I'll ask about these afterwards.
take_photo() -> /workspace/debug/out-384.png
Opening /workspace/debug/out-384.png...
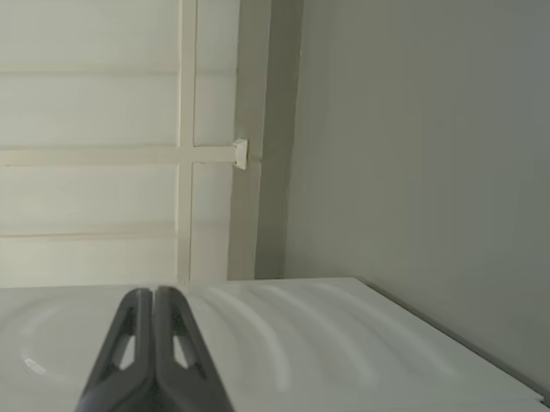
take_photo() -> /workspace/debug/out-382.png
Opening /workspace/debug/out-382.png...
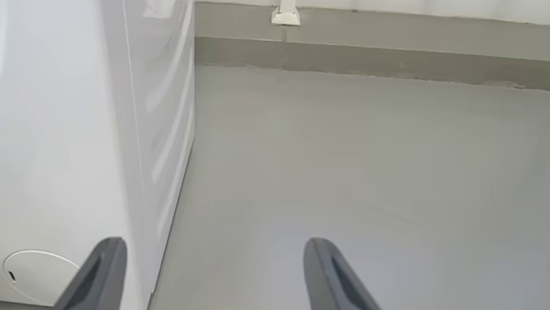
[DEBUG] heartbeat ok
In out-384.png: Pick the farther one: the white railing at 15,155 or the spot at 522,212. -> white railing at 15,155
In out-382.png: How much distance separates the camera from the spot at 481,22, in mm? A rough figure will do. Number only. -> 1205
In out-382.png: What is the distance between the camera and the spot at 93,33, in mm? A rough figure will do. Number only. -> 300
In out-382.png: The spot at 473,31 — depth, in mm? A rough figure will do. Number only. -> 1150
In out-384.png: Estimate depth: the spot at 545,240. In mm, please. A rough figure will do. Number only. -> 566
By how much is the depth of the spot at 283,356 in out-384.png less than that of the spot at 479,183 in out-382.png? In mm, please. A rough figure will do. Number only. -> 245
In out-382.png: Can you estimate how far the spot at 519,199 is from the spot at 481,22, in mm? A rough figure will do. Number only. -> 592
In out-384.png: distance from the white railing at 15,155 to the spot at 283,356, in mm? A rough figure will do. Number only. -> 757
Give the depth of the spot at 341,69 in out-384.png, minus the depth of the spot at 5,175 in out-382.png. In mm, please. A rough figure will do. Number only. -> 555
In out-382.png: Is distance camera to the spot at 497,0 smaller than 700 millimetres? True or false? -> false
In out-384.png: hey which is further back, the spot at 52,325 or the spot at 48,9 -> spot at 48,9
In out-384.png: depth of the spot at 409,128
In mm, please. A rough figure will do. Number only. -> 764
